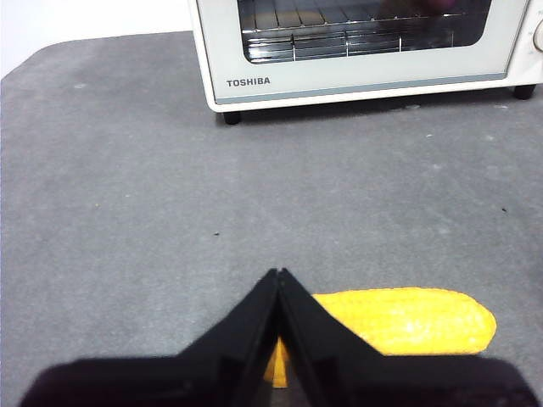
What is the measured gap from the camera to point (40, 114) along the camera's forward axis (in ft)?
1.578

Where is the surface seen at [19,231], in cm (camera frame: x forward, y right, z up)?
(31.7, -21.2, -2.2)

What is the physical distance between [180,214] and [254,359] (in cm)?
25.2

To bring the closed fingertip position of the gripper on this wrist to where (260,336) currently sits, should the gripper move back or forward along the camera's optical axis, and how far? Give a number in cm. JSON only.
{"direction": "back", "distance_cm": 3.5}

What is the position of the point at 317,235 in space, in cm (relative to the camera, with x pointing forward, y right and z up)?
(29.1, 3.0, -2.4)

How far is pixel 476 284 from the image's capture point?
0.248m

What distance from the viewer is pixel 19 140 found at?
1.423ft

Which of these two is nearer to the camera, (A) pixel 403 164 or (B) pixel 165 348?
(B) pixel 165 348

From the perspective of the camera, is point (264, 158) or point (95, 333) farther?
point (264, 158)

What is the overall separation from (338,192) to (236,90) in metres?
0.151

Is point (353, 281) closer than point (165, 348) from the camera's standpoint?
No

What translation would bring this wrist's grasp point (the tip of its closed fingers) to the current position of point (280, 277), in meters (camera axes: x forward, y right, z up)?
(-0.001, 0.000, 0.006)

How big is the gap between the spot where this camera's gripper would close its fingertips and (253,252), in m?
0.161

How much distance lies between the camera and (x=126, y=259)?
11.27 inches

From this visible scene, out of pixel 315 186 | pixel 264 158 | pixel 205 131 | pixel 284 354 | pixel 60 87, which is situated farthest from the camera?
pixel 60 87

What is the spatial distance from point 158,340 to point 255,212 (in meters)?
0.123

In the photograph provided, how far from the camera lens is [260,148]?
1.272ft

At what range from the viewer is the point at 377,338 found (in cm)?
17.5

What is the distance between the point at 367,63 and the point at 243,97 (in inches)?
4.96

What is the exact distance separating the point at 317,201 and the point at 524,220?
154 mm

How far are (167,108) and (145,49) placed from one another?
0.804ft

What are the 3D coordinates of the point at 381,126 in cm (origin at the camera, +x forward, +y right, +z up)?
(40.2, 10.8, 8.1)

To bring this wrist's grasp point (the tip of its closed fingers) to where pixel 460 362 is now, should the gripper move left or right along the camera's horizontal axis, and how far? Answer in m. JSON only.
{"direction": "right", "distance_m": 0.025}

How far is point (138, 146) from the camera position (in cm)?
40.7

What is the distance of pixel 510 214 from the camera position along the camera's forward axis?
0.961ft

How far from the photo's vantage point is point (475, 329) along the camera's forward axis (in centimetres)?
17.6

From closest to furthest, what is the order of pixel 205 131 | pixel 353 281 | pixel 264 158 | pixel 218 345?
pixel 218 345
pixel 353 281
pixel 264 158
pixel 205 131
